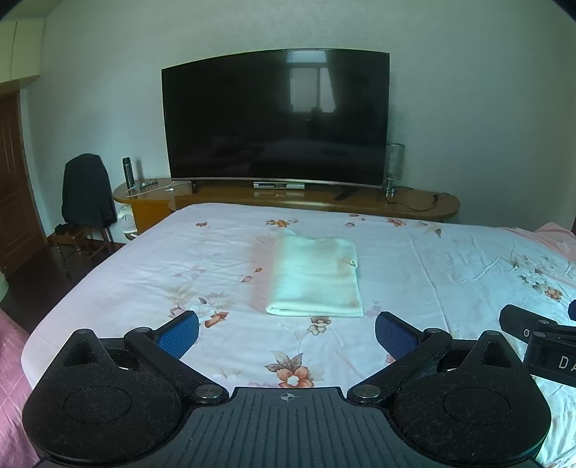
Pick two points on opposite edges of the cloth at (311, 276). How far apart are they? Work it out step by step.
Actual size ~ 20.1 cm
Edges: (270, 271), (357, 283)
Size in the image = sqrt((357 - 270)**2 + (283 - 271)**2) = 88 px
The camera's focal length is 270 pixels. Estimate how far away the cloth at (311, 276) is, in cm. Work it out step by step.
Distance = focal length * actual size / size in the image = 270 * 20.1 / 88 = 61.7 cm
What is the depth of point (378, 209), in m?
1.178
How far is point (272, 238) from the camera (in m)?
0.766
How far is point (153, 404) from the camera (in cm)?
5.1
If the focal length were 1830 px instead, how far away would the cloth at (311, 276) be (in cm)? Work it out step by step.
Distance = focal length * actual size / size in the image = 1830 * 20.1 / 88 = 418.0 cm
